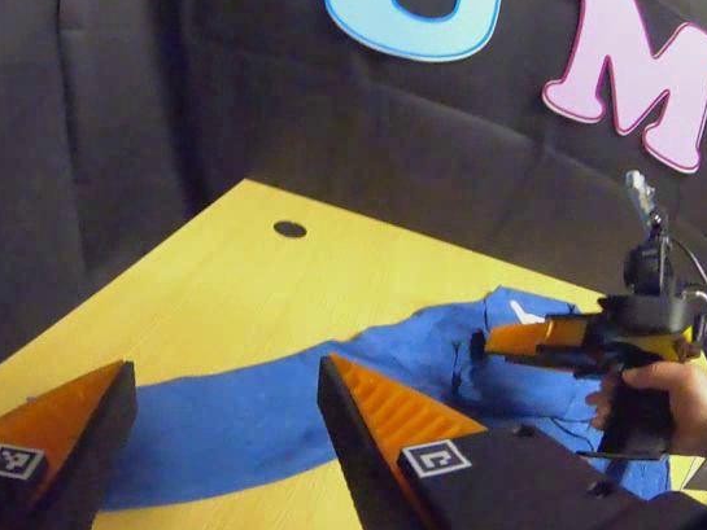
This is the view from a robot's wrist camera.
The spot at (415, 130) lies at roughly 25.7 in from the camera.
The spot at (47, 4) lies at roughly 16.2 in from the camera.
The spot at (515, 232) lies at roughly 28.7 in from the camera.
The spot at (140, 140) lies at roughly 28.0 in from the camera.
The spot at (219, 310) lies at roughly 18.5 in from the camera.
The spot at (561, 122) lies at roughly 23.5 in from the camera.
